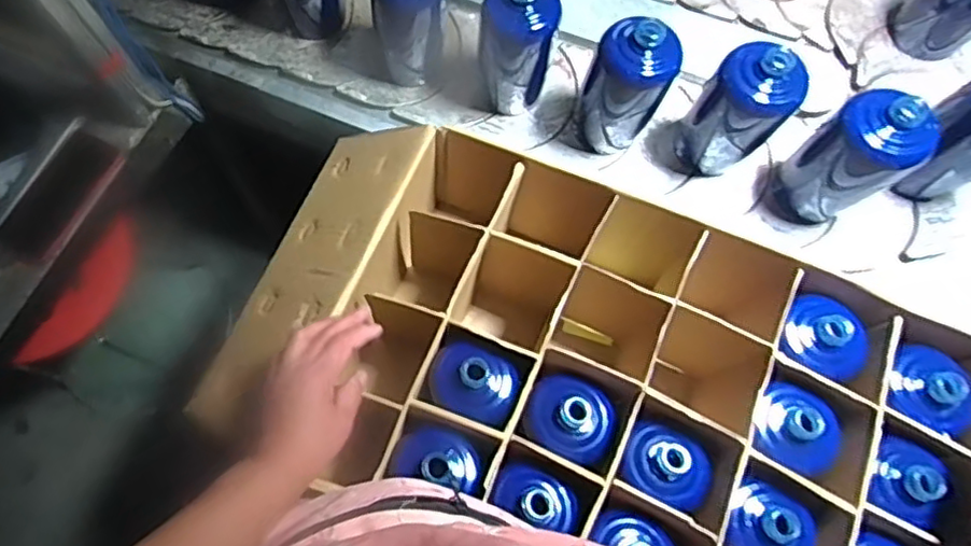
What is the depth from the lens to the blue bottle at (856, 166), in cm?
69.5
